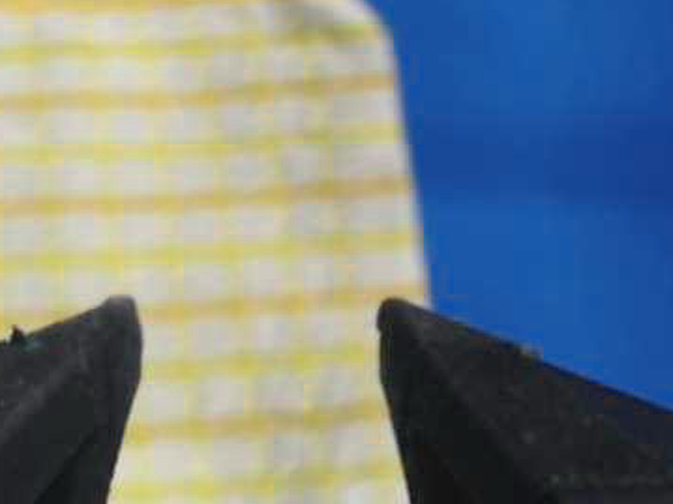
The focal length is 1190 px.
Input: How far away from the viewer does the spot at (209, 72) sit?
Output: 11.4 inches.
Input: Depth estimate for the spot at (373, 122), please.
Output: 11.6 inches.
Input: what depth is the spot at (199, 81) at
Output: 11.4 inches.
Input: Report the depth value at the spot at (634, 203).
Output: 12.0 inches.
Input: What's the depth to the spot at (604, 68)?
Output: 12.3 inches.
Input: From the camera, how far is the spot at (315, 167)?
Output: 11.4 inches.
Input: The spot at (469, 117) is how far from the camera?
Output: 11.9 inches.
